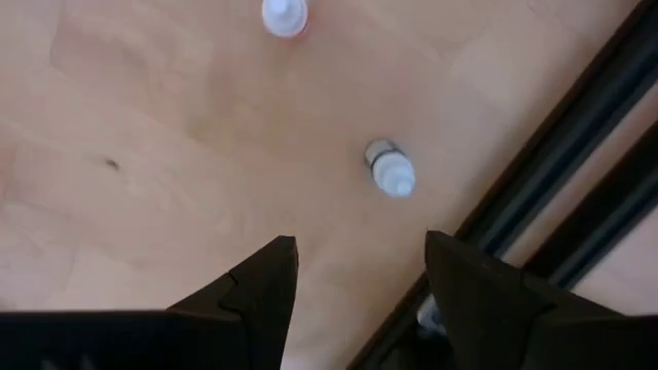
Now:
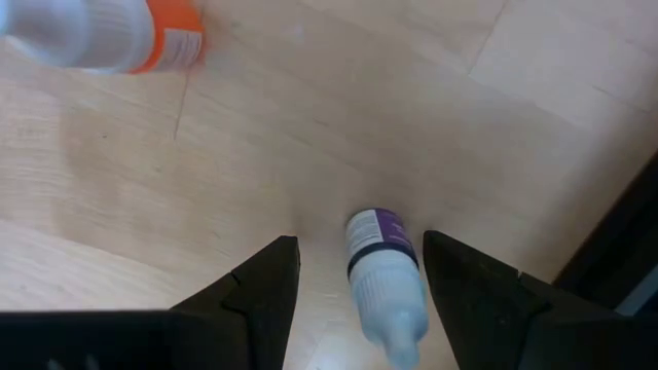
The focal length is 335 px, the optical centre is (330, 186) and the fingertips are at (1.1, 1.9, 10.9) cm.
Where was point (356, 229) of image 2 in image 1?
[377, 144]
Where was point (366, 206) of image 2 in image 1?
[381, 136]
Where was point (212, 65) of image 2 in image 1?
[309, 41]
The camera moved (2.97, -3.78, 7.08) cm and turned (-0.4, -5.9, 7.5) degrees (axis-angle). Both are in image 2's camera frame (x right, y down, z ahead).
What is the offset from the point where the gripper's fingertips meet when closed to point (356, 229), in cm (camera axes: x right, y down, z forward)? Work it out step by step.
Same point in image 1: (377, 144)
Lens distortion: small
Without the rotation = (377, 144) rotated by (0.4, 5.9, -7.5) degrees = (407, 133)
Parallax in y = 133 - 229 = -96 px
Pixels from centre = 133 - 186 = -53 px
Depth = (focal length * move down - pixels from centre * move ahead) / parallax = (335 * (-3.78) - (-53) * 7.08) / (-96) = (-1266.3 - (-375.24)) / (-96) = -891.06 / (-96) = 9.3 cm
Right of the camera = (x - centre x) * depth / focal length = (356 - 330) * 9.3 / 335 = 0.7 cm
Down from the camera = (y - centre y) * depth / focal length = (229 - 186) * 9.3 / 335 = 1.2 cm
From the fingertips = (right, down, depth) - fingertips = (0.7, 1.2, 9.3) - (1.1, 1.9, 10.9) = (-0.4, -0.7, -1.6) cm
Is that point where the fingertips would close? maybe
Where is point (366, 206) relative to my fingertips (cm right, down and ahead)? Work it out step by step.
Same point in image 1: (381, 136)
Lens distortion: small
Without the rotation = (381, 136) rotated by (0.4, 5.9, -7.5) degrees = (410, 124)
Parallax in y = 124 - 206 = -82 px
Pixels from centre = 124 - 186 = -62 px
Depth = (focal length * move down - pixels from centre * move ahead) / parallax = (335 * (-3.78) - (-62) * 7.08) / (-82) = (-1266.3 - (-438.96)) / (-82) = -827.34 / (-82) = 10.1 cm
Right of the camera = (x - centre x) * depth / focal length = (366 - 330) * 10.1 / 335 = 1.1 cm
Down from the camera = (y - centre y) * depth / focal length = (206 - 186) * 10.1 / 335 = 0.6 cm
From the fingertips = (right, down, depth) - fingertips = (1.1, 0.6, 10.1) - (1.1, 1.9, 10.9) = (0.0, -1.3, -0.8) cm
Is that point where the fingertips would close? maybe
